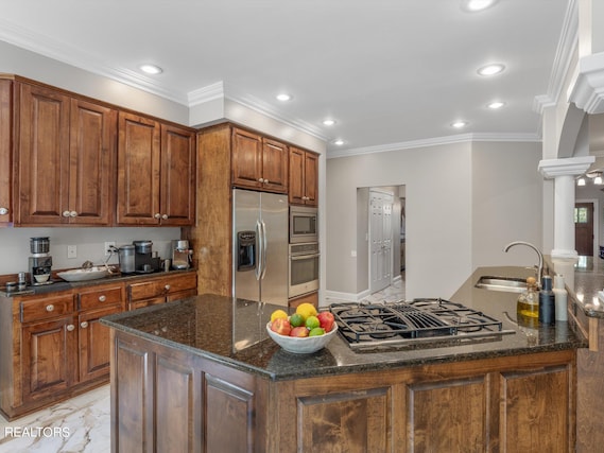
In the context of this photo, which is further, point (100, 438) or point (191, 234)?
point (191, 234)

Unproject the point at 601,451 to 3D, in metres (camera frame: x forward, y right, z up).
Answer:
(1.33, 1.22, -0.91)

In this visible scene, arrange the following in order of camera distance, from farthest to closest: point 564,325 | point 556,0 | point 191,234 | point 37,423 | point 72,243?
point 191,234
point 72,243
point 37,423
point 556,0
point 564,325

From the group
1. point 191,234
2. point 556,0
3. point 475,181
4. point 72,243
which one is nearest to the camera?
point 556,0

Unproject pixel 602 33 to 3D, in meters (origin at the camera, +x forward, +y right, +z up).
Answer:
(1.24, 1.13, 0.73)

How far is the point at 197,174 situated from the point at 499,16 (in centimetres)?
293

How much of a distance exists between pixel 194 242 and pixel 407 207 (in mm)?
3397

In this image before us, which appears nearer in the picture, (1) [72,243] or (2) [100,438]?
(2) [100,438]

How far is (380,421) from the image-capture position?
119 cm

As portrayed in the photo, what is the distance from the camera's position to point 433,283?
17.0ft

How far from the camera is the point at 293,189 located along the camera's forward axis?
14.3ft

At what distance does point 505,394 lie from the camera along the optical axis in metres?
1.30

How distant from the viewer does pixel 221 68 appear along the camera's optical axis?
9.64ft

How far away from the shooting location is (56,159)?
104 inches

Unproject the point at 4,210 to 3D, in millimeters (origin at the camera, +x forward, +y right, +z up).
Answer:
(2387, -2019, 108)

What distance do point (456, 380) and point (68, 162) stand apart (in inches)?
118

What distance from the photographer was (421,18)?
7.19ft

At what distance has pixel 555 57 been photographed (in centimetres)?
261

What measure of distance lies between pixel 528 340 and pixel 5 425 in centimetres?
323

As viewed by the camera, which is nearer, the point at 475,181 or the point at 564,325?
the point at 564,325

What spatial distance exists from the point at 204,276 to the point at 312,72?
2253mm

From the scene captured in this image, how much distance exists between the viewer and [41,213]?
2560mm

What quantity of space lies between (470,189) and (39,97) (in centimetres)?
499
